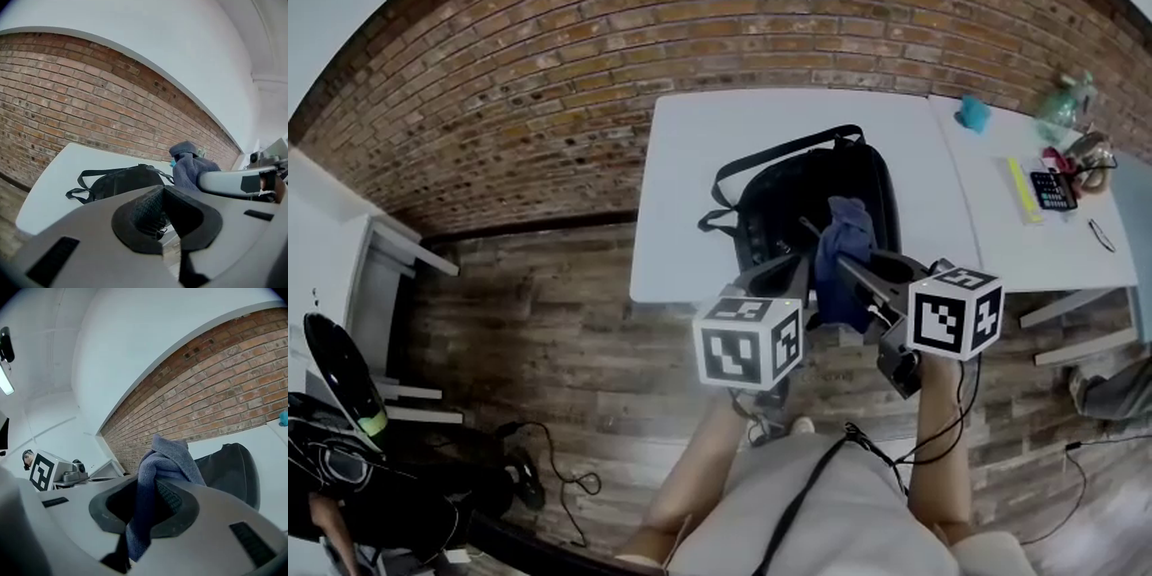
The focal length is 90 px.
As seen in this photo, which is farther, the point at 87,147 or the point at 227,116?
the point at 227,116

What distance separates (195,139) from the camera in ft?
3.154

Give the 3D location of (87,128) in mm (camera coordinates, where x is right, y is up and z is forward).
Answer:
(-407, 108, 611)

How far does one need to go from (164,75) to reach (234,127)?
132.4 centimetres

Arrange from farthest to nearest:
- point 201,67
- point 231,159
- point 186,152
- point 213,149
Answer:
point 231,159, point 213,149, point 201,67, point 186,152

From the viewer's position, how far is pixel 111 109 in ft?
2.014

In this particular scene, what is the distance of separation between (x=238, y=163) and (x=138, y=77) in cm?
349.8

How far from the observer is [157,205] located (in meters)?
0.090

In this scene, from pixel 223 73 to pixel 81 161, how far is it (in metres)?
1.446

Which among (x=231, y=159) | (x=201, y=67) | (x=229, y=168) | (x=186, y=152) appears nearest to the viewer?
(x=186, y=152)

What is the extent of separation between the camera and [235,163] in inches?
78.42

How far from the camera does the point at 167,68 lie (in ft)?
1.547

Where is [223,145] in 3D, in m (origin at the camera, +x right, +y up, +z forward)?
(1.457, -0.025, 1.275)

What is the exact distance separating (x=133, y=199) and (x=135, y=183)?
29.5 centimetres

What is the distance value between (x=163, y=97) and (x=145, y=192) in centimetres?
74.8

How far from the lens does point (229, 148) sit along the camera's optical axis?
1.423m

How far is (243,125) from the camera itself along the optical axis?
1.054m

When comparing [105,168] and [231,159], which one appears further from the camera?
[231,159]

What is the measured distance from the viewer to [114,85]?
0.558 m

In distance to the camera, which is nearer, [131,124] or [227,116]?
[131,124]

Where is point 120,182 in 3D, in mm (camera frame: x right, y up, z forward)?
(-101, -162, 367)

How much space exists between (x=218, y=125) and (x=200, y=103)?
668mm

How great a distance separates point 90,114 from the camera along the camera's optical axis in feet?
1.922
